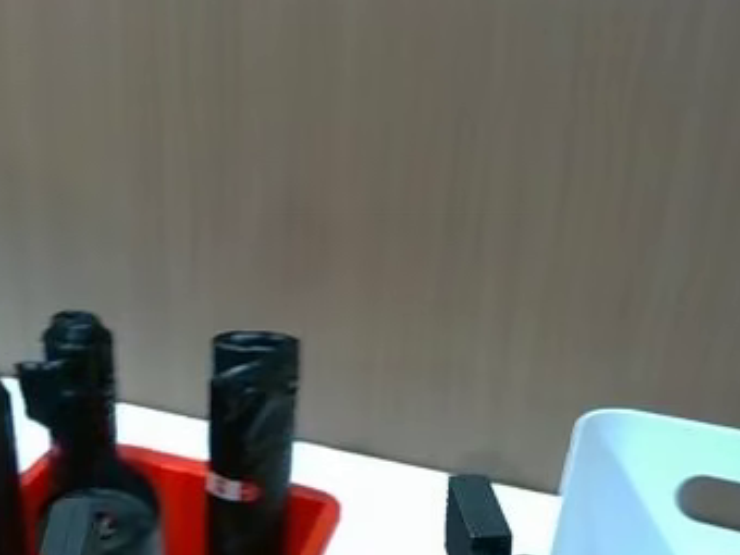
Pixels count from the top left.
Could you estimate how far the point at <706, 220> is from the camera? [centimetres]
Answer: 54.2
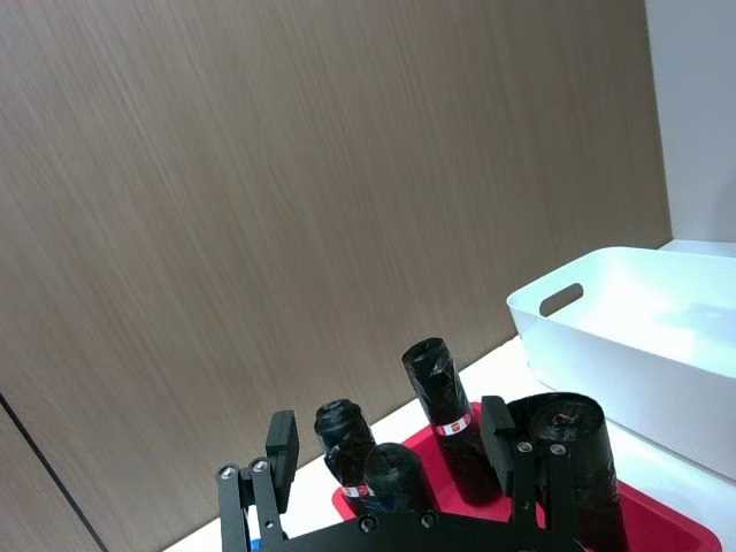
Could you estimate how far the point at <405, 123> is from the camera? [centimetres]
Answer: 57.8
